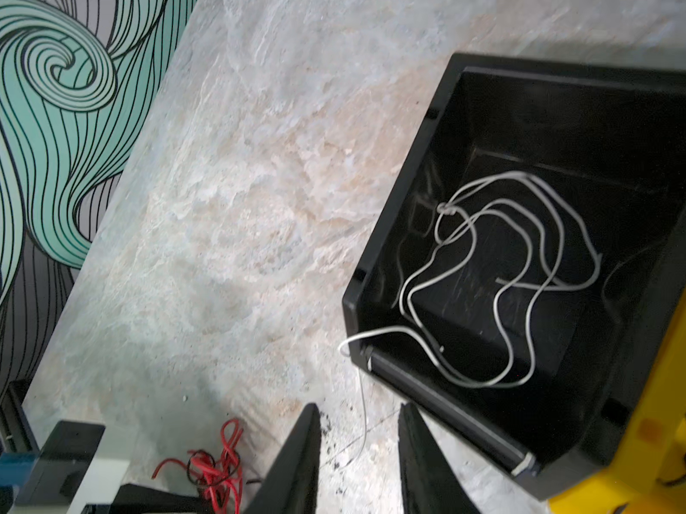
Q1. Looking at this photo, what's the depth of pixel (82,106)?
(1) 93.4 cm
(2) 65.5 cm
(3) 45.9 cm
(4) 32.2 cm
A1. 3

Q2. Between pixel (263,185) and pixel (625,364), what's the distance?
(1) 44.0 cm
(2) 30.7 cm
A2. 2

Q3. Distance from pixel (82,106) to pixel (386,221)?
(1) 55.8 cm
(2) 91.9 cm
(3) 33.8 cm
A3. 1

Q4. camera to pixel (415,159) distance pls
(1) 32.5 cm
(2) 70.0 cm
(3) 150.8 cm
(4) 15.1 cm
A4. 4

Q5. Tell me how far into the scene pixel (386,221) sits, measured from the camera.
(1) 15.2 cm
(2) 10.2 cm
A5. 1

